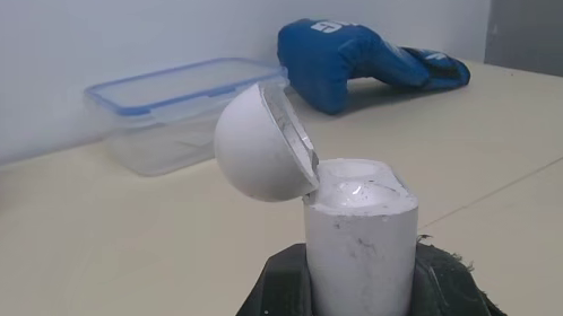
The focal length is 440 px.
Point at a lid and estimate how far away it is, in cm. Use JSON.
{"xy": [257, 145], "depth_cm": 7.3}
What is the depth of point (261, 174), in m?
0.075
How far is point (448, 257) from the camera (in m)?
0.080
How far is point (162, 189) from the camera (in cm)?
44.4
